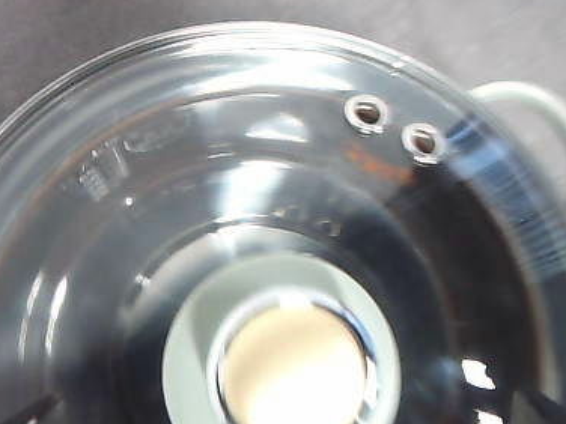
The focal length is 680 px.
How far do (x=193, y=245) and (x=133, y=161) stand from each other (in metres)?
0.076

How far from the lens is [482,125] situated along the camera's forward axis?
0.818 ft

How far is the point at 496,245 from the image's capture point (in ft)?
0.893

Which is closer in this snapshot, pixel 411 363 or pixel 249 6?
pixel 411 363

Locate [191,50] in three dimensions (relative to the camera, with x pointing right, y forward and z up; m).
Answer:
(-0.032, 0.243, 0.056)

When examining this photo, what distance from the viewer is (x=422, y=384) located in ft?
1.108

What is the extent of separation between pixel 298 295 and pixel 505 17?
30.8 cm

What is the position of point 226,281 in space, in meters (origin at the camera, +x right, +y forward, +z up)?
(-0.017, 0.202, -0.021)

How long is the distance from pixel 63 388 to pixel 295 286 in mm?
162

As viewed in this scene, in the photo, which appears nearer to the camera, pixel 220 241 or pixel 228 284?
pixel 228 284

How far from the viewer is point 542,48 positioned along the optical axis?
0.422 meters

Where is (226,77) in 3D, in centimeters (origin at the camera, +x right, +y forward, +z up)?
(-2.0, 25.0, 4.9)

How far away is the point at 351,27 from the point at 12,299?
9.95 inches

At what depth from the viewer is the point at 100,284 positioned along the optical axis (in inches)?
12.35

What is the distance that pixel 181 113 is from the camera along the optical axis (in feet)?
0.846

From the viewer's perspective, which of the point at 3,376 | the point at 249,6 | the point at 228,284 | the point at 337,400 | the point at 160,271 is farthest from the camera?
the point at 249,6

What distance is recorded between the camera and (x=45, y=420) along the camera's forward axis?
0.366ft

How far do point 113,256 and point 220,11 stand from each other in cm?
17.0

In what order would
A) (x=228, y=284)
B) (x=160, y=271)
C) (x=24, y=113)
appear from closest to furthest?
(x=228, y=284), (x=24, y=113), (x=160, y=271)

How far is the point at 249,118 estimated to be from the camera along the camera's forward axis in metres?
0.263

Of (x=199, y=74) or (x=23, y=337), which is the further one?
(x=23, y=337)

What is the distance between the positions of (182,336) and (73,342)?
0.405 ft

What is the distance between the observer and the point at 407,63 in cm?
25.1
